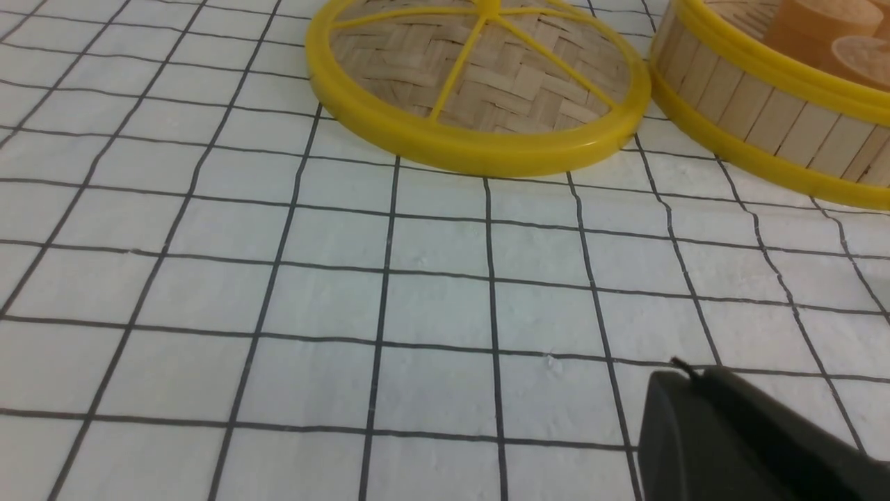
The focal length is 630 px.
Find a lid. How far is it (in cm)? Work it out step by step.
Pixel: (479, 76)
Edge pixels: (312, 88), (650, 88)
Apparent size = 650 - 312 = 338 px
Physical size ≈ 21.0 cm
Depth = focal length * physical size / apparent size = 630 * 21.0 / 338 = 39.1 cm
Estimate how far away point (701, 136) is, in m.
0.384
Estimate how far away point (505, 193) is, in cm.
32.8
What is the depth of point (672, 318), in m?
0.281
